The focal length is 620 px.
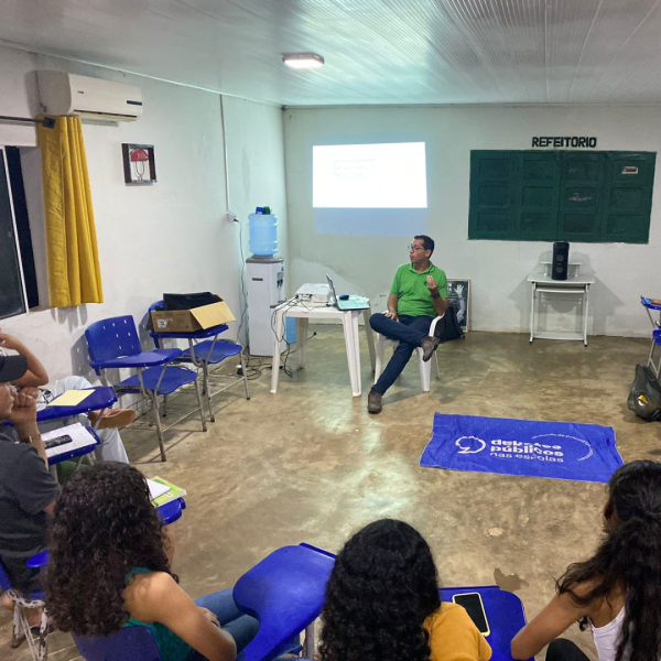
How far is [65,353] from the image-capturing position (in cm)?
398

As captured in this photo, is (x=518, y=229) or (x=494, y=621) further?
(x=518, y=229)

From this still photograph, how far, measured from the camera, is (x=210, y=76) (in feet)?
14.6

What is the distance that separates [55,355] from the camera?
389 cm

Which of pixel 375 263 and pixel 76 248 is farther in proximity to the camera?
pixel 375 263

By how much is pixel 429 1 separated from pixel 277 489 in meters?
2.60

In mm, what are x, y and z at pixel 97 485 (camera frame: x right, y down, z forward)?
(-566, 376, 1517)

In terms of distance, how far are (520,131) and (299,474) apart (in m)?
4.66

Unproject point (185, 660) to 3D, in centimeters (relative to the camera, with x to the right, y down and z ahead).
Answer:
(-36, 83, 157)

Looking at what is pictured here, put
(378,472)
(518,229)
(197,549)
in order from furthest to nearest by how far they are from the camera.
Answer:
1. (518,229)
2. (378,472)
3. (197,549)

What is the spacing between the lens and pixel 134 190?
181 inches

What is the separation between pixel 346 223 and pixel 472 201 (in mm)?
1441

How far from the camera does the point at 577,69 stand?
13.4 ft

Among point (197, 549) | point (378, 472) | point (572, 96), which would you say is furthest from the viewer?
point (572, 96)

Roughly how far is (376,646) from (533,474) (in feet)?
9.16

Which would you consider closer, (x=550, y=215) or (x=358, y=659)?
(x=358, y=659)

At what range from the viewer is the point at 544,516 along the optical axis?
3283 mm

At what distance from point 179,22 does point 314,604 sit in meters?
2.33

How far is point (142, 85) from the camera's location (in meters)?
4.61

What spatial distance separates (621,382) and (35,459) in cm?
474

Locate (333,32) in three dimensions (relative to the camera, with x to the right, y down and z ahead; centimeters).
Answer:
(1, -136, 285)

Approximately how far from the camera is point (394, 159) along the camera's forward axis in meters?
6.98

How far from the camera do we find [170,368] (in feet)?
14.6
